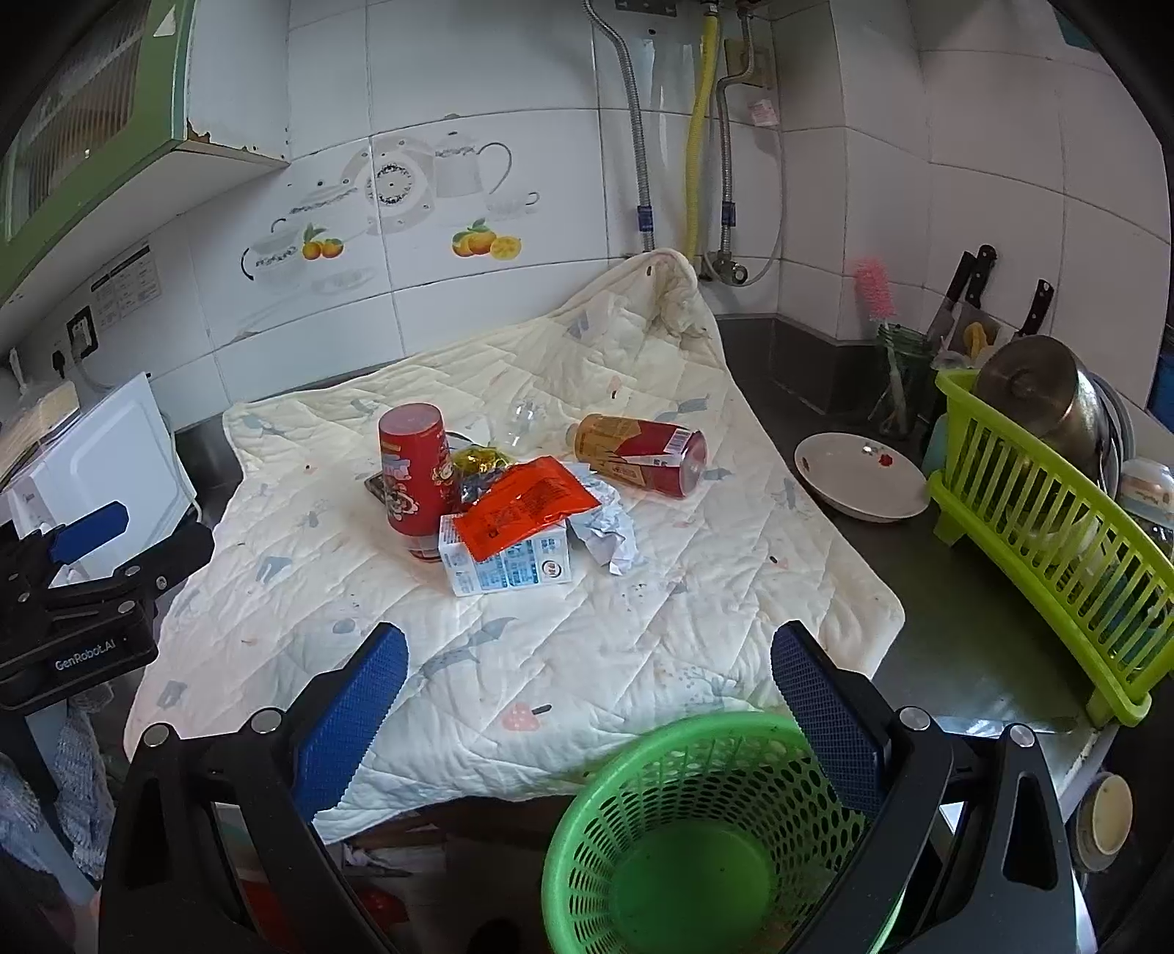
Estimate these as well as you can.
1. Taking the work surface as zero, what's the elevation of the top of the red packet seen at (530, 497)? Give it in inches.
3.4
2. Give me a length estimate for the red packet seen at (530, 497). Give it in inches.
4.3
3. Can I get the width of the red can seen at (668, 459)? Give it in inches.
2.7
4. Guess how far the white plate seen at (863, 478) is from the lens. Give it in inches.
19.6
